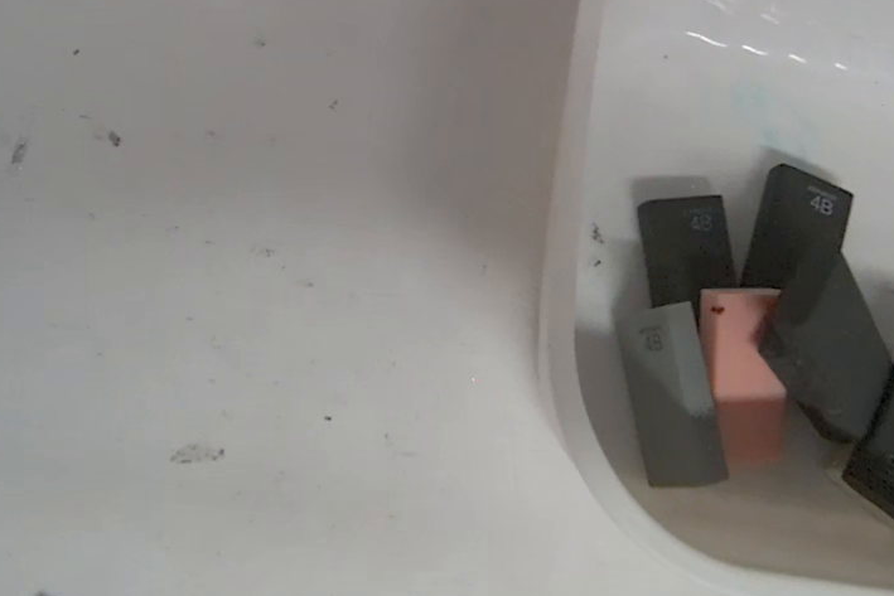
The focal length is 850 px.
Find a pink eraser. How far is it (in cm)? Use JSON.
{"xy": [753, 405], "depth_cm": 23.3}
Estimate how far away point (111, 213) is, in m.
0.237
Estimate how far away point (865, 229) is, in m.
0.269
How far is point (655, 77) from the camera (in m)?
0.270
